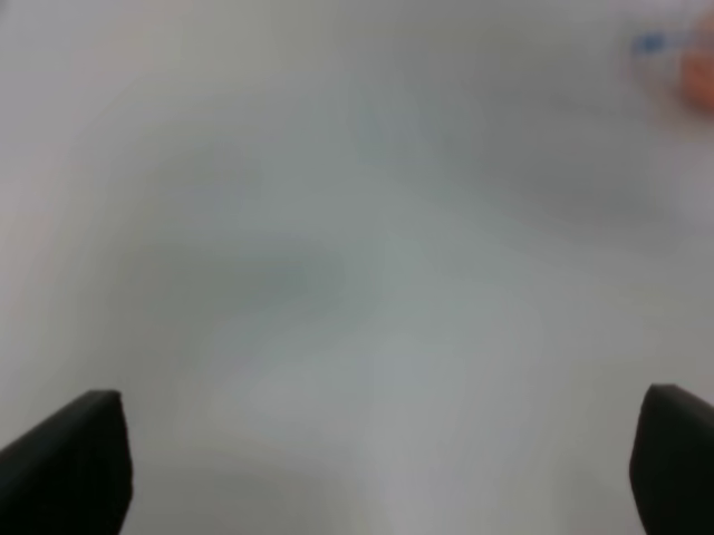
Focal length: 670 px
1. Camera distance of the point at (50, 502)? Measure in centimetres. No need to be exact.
9 centimetres
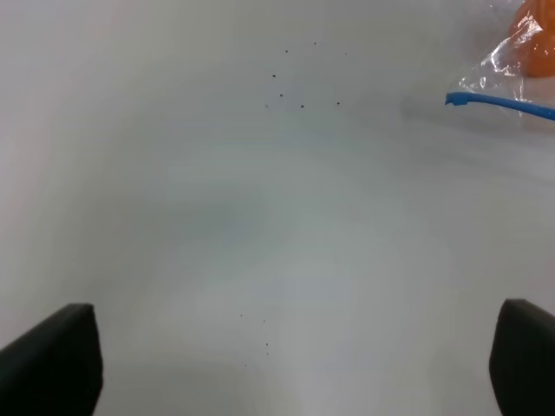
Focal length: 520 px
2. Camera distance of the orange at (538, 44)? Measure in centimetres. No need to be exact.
47 centimetres
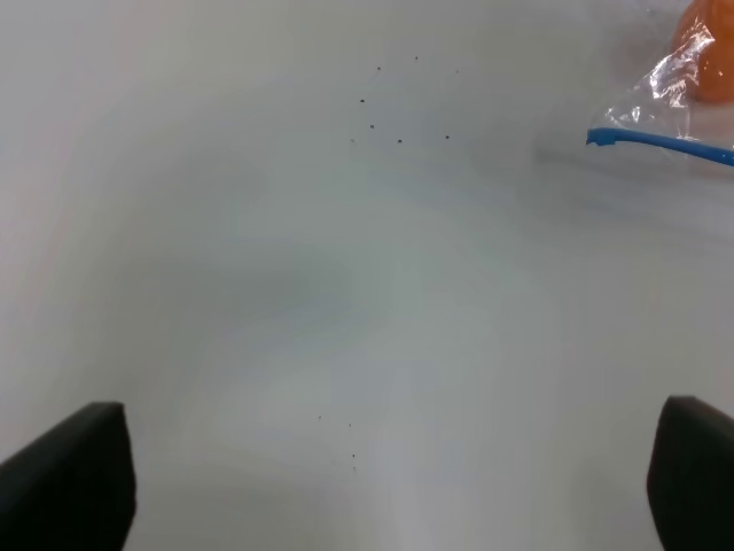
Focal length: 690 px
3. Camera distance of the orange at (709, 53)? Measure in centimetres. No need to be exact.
47 centimetres
